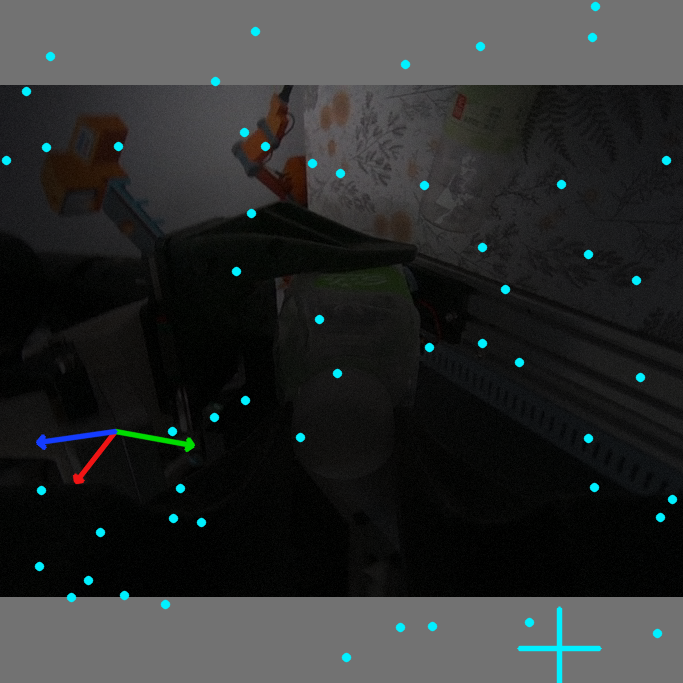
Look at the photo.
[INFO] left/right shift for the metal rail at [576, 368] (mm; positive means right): +197
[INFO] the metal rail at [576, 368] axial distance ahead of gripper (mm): 161
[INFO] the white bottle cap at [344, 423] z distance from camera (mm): 134
